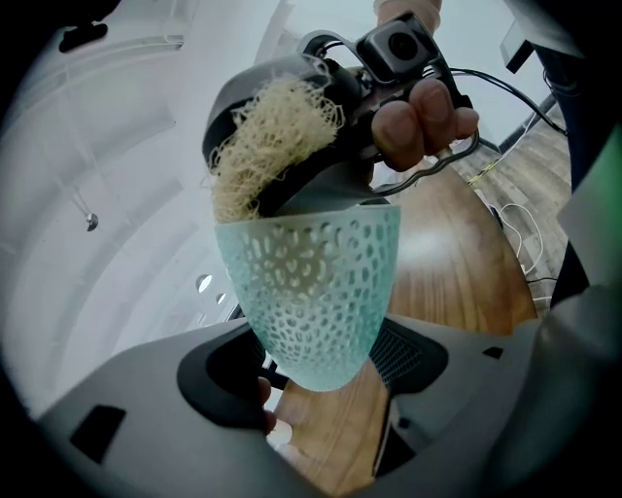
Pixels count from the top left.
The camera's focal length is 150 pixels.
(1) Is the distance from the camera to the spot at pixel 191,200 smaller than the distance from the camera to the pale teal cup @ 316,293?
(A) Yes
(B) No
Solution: B
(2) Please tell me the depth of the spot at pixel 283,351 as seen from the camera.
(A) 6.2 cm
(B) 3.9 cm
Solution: A
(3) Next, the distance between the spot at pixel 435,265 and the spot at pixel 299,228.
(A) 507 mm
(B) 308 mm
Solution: B
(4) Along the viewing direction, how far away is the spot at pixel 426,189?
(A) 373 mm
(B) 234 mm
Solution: A
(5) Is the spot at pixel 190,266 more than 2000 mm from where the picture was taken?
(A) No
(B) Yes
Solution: B
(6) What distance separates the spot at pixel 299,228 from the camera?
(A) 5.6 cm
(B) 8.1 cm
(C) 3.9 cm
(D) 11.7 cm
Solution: C
